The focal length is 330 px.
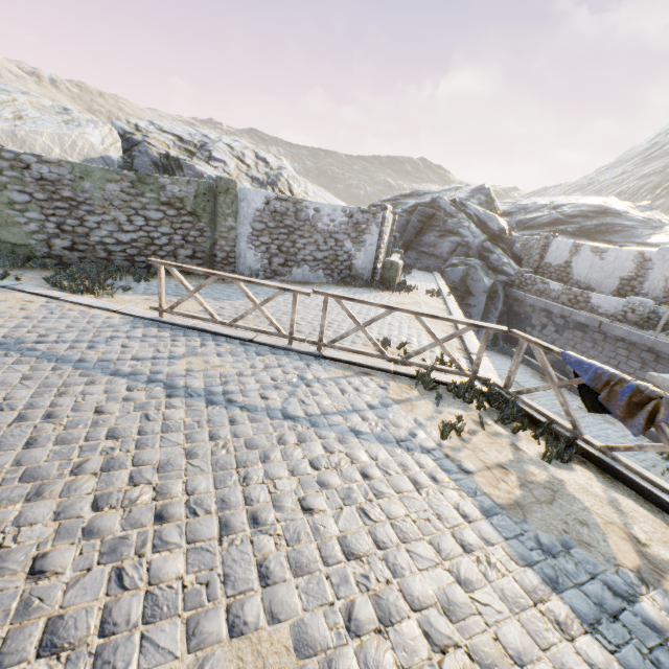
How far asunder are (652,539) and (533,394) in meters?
11.8

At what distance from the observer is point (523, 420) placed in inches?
194

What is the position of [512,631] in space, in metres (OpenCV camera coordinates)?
(1.29, 2.15, 2.41)

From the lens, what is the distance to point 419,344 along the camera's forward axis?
797 centimetres

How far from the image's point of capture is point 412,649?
87.7 inches

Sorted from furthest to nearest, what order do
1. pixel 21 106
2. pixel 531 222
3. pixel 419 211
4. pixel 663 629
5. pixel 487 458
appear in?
pixel 531 222
pixel 419 211
pixel 21 106
pixel 487 458
pixel 663 629

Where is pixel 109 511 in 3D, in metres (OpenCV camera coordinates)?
(-1.92, 1.51, 2.85)

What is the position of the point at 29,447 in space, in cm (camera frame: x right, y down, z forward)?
(-308, 115, 338)

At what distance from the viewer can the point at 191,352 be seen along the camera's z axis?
5.89 m

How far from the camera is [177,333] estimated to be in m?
6.57

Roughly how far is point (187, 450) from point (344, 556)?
1994 mm

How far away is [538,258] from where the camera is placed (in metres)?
18.8

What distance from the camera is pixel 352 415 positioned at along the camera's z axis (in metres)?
4.75

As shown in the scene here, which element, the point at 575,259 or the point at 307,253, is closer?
the point at 307,253

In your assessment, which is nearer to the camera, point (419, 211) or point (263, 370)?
point (263, 370)

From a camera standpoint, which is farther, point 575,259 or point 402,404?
point 575,259

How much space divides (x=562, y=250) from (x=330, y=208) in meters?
13.1

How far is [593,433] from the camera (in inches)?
462

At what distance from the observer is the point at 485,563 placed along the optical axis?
9.46 ft

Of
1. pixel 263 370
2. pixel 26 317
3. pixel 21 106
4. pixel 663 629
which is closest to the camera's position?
pixel 663 629

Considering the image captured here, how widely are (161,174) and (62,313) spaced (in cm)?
810

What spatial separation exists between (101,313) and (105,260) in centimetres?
430

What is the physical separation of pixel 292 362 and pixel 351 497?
3.11 m
